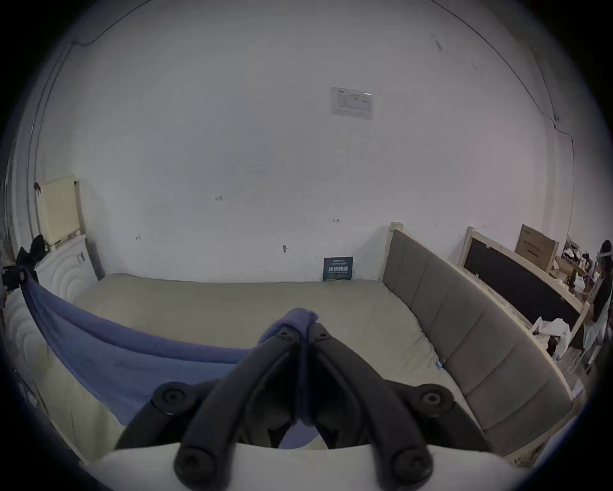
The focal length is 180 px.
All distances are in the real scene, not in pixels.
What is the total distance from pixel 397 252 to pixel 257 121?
0.955 meters

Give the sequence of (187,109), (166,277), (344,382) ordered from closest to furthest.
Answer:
(344,382) → (187,109) → (166,277)

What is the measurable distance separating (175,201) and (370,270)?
1216 millimetres

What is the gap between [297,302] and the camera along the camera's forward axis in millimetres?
832

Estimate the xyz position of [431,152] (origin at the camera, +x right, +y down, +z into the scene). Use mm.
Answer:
(760, -566, 843)

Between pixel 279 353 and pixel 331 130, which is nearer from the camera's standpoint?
pixel 279 353

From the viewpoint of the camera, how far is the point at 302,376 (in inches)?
3.24

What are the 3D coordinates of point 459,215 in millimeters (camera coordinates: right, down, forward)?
(1139, -222, 1023)

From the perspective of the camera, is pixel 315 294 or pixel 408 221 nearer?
pixel 315 294

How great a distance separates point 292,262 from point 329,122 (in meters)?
0.765

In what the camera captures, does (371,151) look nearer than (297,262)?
Yes

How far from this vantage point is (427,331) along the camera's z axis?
559 millimetres

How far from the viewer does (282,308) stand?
30.97 inches

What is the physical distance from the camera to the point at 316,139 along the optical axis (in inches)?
30.84

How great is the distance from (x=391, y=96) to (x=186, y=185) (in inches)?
47.45

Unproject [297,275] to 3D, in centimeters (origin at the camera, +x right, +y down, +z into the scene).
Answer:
(-5.1, 17.2, 104.3)

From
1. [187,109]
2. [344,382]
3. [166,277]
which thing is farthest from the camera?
[166,277]

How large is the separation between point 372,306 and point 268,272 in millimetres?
586

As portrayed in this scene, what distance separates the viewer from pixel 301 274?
41.09 inches

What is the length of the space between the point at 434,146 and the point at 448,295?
0.903 meters

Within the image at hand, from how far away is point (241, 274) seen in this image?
100.1 centimetres

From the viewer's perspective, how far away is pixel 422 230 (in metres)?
1.029

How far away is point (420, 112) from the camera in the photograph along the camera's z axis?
742 mm
